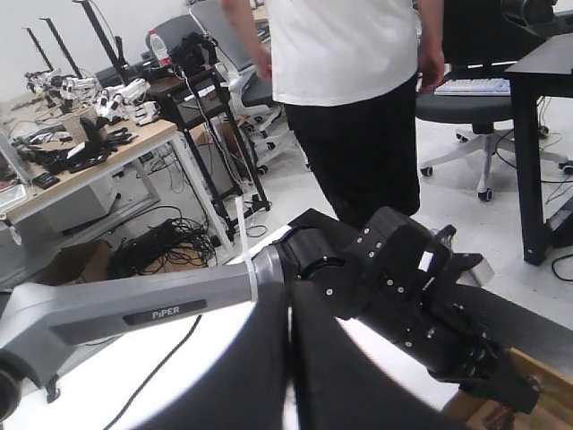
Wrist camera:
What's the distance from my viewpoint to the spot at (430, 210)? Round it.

~201 centimeters

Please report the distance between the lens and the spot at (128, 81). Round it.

~212 centimeters

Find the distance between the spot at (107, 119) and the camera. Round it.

~198 centimeters

